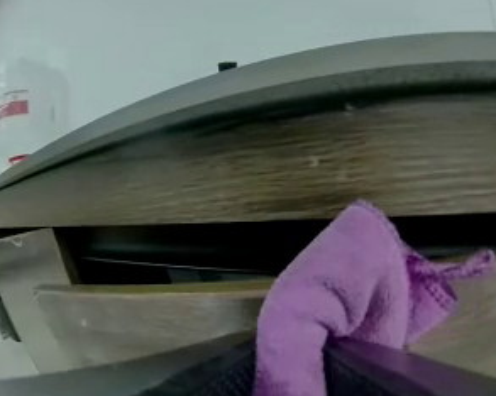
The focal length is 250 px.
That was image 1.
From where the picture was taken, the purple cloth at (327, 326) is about 8.4 cm away.
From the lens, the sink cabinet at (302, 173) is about 11.3 cm away.
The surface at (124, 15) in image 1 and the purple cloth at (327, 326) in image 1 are 107.2 cm apart.
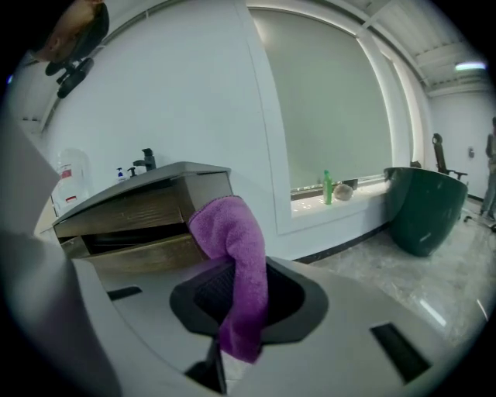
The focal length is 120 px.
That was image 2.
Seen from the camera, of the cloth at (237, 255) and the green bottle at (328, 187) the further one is the green bottle.
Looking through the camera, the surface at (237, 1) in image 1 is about 58.7 cm away.
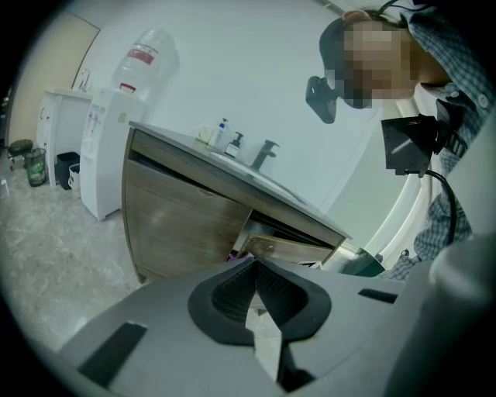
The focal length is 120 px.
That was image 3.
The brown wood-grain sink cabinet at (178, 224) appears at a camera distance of 29.9 cm.
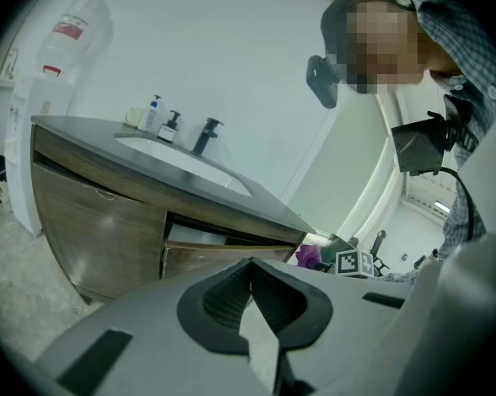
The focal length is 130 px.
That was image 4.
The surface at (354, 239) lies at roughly 223.5 cm from the camera.
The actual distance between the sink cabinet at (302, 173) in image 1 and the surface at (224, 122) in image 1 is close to 4.5 cm.
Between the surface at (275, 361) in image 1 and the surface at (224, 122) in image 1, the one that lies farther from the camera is the surface at (224, 122) in image 1.
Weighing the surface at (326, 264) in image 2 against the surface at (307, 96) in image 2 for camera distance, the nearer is the surface at (307, 96) in image 2.
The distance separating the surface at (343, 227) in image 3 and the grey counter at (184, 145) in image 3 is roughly 160.6 cm.
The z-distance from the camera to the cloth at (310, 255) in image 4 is 38.7 cm.
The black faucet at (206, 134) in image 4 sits 50.5 cm from the camera.
